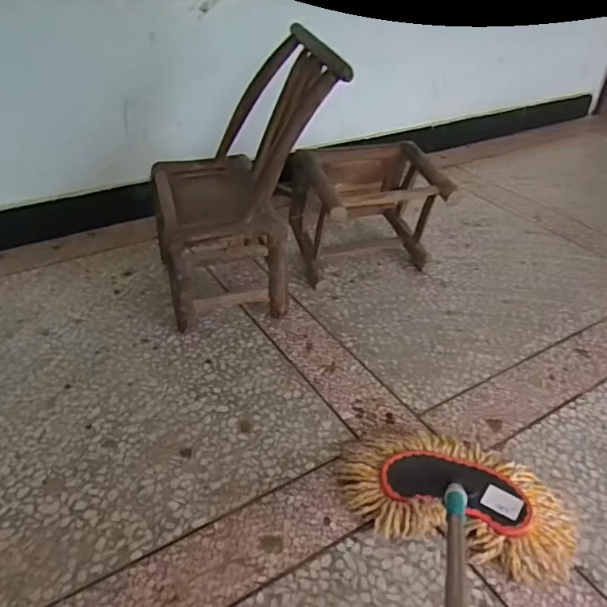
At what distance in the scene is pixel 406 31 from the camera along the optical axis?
212.6 cm

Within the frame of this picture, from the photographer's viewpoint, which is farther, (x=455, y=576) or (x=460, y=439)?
(x=460, y=439)

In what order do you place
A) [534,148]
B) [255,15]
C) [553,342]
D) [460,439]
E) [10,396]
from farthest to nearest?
[534,148] → [255,15] → [553,342] → [10,396] → [460,439]

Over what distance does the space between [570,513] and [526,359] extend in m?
0.438

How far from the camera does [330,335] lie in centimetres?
133.3

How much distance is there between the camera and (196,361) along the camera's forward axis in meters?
1.244

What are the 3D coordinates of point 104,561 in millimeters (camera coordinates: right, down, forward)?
(-325, 420, 852)

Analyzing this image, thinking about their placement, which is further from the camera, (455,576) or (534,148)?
(534,148)

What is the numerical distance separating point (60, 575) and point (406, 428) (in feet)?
2.184

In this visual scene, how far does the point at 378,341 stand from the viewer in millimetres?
1321

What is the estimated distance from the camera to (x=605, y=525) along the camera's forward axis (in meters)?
0.925

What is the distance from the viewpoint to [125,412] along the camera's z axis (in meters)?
1.110

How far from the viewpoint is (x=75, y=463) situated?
100.5cm

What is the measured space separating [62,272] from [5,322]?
0.257 metres

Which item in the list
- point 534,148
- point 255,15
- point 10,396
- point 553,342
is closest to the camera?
point 10,396

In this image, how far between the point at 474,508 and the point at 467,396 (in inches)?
12.34

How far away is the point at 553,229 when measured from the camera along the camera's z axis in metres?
1.896

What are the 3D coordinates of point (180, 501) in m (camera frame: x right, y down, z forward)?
(-0.219, 0.354, 0.934)

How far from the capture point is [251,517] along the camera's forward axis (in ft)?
2.979

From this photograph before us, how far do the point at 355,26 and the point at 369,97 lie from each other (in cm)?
33.5

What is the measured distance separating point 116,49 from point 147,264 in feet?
2.184

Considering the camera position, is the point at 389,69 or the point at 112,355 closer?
the point at 112,355

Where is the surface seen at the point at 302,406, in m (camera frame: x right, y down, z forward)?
(-0.003, 0.222, 1.124)
